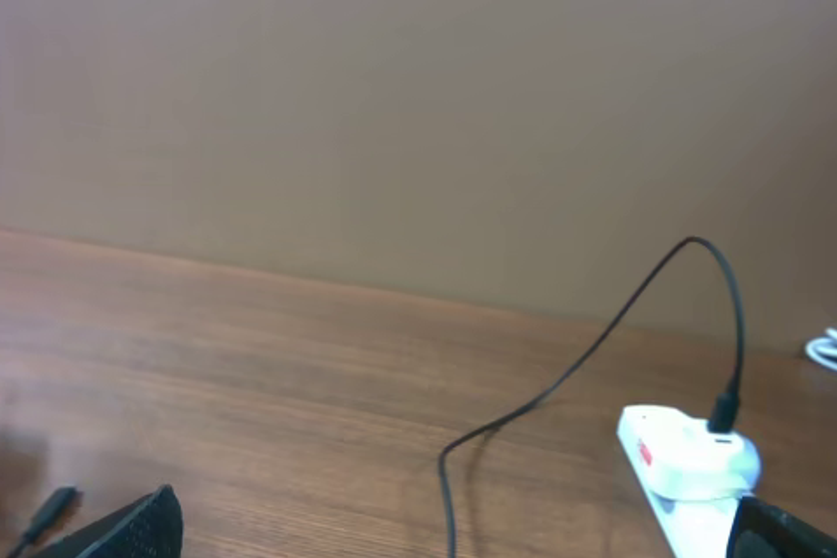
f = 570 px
Prompt: left or right for the socket seen at (x=690, y=529)
A) right
B) left
Response: A

Prompt: What advance is still needed to bring the fingertips level with the socket seen at (x=690, y=529)?
A) 17.1 centimeters
B) 68.9 centimeters
C) 43.3 centimeters
D) 27.2 centimeters
Response: A

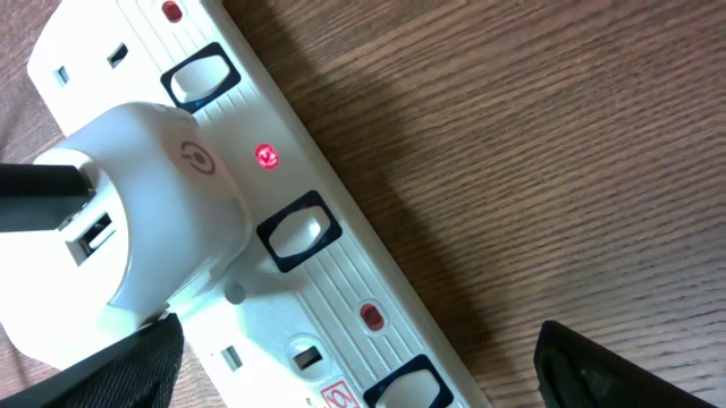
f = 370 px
Prompt: left or right for the white plug seen at (x=148, y=215)
A) right
B) left
Response: B

Prompt: What advance is still needed to bring the fingertips level with the red light seen at (x=267, y=158)?
A) 1.5 centimeters
B) 2.8 centimeters
Response: B

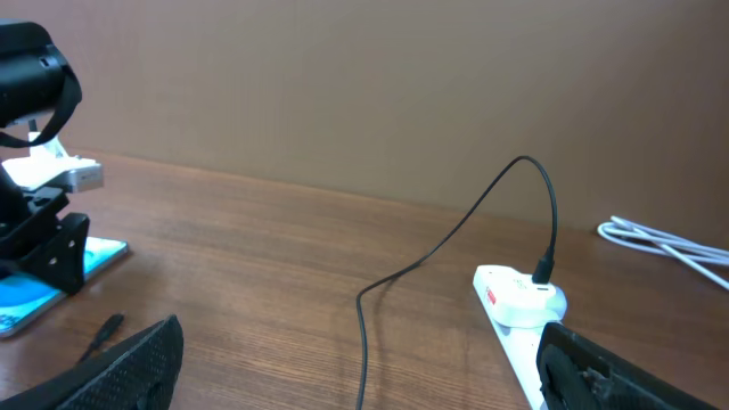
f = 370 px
Prompt: left or right for the socket seen at (x=526, y=362)
A) right
B) left
Response: A

Prompt: What advance is still needed to bring the fingertips level with the socket seen at (x=526, y=362)?
A) 10.5 centimeters
B) 22.4 centimeters
C) 15.3 centimeters
Response: C

